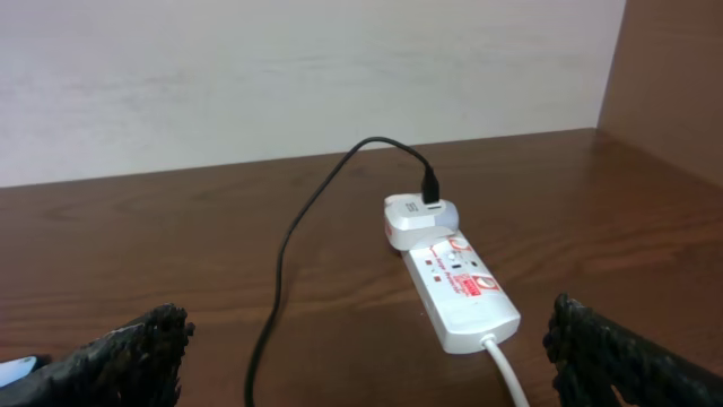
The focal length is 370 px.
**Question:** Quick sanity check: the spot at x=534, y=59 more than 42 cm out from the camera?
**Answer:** Yes.

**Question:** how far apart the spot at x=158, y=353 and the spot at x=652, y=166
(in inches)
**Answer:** 25.9

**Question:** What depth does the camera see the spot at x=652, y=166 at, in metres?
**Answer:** 0.530

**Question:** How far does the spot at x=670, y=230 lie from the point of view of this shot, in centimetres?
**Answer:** 39.9

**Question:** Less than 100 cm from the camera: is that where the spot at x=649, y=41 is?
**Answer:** Yes.

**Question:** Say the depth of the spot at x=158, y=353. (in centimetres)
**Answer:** 8.4

